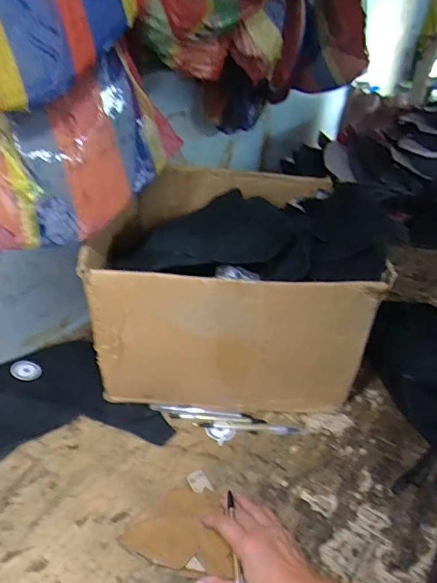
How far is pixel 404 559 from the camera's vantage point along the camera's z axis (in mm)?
484

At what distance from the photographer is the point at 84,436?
1.963 feet

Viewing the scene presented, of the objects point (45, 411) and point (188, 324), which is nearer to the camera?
point (188, 324)

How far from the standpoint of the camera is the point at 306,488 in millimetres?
550

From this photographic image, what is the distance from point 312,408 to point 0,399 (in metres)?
0.455

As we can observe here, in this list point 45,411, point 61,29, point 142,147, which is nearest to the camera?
point 61,29

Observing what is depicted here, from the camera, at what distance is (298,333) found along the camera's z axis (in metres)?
0.547

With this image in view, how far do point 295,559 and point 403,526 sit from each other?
0.511 feet

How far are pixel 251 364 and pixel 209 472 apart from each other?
0.481 ft

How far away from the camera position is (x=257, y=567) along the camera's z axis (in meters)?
0.425

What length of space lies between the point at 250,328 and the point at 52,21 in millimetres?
365

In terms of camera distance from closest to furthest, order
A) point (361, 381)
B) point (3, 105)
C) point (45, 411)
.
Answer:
1. point (3, 105)
2. point (45, 411)
3. point (361, 381)

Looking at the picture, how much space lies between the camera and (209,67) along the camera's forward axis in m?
0.622

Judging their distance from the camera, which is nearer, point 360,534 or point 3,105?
point 3,105

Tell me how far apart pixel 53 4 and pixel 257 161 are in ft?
2.633

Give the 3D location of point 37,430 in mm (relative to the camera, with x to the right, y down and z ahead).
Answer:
(-252, 194, 605)

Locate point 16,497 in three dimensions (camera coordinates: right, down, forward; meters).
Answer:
(-0.244, 0.249, 0.519)

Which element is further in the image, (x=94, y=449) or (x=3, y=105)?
(x=94, y=449)

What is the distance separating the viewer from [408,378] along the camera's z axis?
2.150 ft

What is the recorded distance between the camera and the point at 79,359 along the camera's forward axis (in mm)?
741

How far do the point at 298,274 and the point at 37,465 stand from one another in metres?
0.414

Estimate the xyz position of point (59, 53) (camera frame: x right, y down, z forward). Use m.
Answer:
(-0.146, -0.217, 0.416)

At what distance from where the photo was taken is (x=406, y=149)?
1.110 metres
